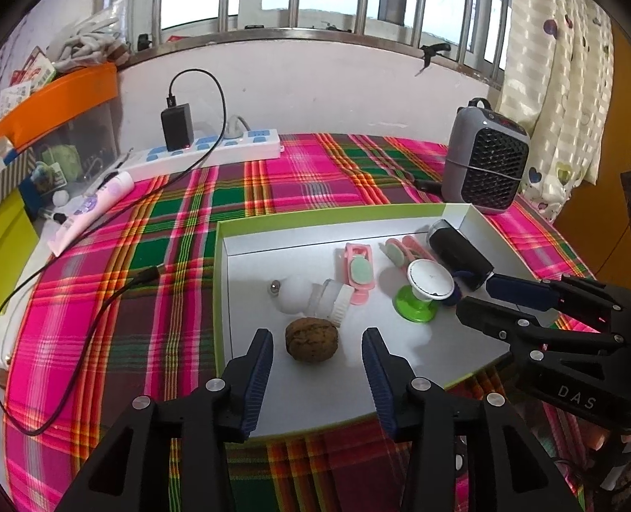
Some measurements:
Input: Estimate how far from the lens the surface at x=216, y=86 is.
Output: About 15.9 inches
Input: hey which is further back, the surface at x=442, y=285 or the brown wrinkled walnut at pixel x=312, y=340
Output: The surface at x=442, y=285
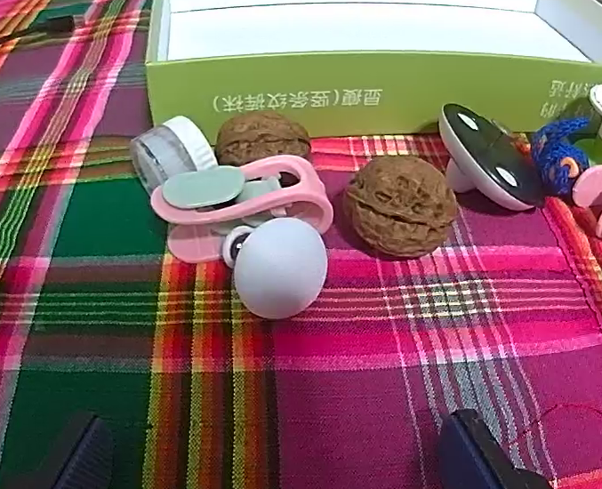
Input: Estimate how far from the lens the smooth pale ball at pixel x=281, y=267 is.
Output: About 5.1 inches
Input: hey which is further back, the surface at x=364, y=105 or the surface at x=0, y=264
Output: The surface at x=364, y=105
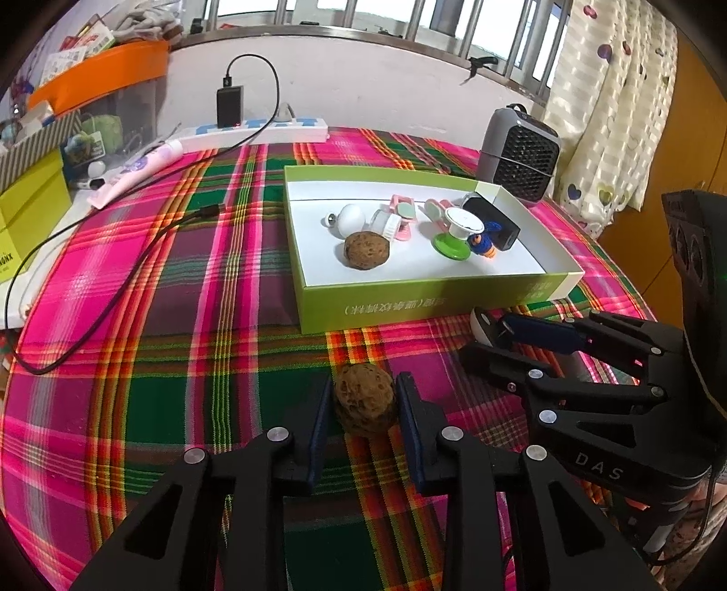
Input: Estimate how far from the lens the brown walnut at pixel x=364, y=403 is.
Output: About 4.0 inches
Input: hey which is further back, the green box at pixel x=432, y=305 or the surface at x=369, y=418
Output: The green box at pixel x=432, y=305
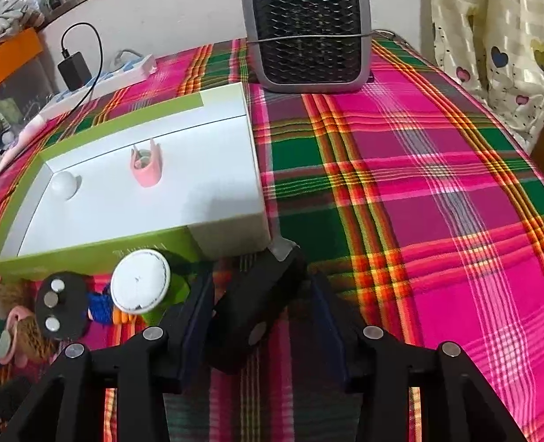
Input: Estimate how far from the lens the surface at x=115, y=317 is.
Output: About 4.9 inches
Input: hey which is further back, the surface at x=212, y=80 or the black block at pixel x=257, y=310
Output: The surface at x=212, y=80
